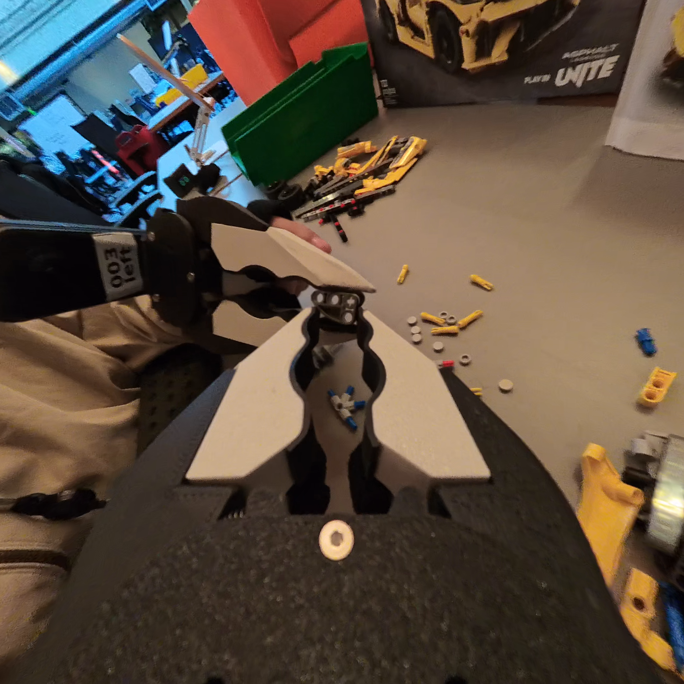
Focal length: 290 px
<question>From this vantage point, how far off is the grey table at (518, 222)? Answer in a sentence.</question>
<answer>It's about 266 mm away.</answer>
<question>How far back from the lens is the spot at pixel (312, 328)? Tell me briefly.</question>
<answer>Roughly 122 mm from the viewpoint.</answer>
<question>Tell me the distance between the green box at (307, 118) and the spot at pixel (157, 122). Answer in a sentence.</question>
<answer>It's about 2648 mm.</answer>
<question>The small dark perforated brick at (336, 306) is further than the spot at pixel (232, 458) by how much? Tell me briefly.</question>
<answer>Something like 74 mm.</answer>
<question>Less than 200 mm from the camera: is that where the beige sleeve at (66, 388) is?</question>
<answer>No.</answer>
